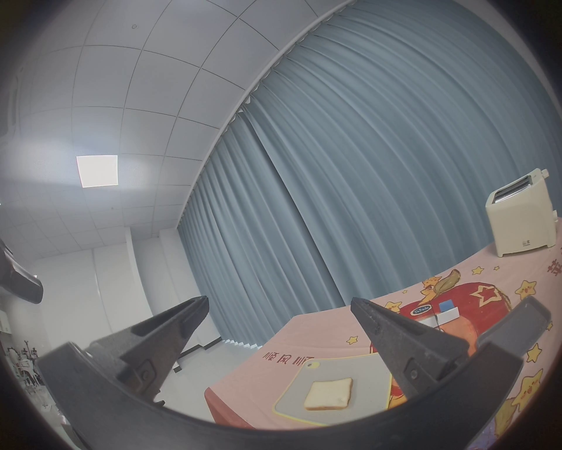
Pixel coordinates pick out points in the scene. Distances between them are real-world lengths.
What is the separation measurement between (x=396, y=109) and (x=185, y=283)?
4.185 metres

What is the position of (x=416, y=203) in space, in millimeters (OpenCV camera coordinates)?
(832, -133, 730)

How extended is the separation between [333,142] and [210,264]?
243.4 cm

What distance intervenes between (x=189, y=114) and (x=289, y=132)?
4.010 feet

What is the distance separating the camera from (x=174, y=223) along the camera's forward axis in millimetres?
3227

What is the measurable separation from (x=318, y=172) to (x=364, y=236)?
0.585 m

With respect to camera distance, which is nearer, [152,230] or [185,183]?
[185,183]

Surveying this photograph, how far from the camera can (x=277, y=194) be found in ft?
4.412

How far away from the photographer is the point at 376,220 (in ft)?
2.941

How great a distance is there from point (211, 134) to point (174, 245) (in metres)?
2.709

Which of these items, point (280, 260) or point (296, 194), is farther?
point (280, 260)

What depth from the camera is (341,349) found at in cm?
35.0

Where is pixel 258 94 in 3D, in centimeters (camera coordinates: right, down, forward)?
(-25.2, -148.5, 138.6)

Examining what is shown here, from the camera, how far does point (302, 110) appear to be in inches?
43.59

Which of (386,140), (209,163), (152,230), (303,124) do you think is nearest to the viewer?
(386,140)

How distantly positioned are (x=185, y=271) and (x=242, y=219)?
2.477 meters

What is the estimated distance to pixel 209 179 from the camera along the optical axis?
2.132 m

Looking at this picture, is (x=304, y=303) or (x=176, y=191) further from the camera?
(x=176, y=191)

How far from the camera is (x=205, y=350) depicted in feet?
7.959

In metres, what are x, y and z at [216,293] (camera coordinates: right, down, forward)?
(-1.127, 1.208, 2.418)

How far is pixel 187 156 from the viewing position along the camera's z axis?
187.3 cm

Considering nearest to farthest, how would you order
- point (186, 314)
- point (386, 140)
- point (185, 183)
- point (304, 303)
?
point (186, 314) < point (386, 140) < point (304, 303) < point (185, 183)

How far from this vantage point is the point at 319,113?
3.371 feet
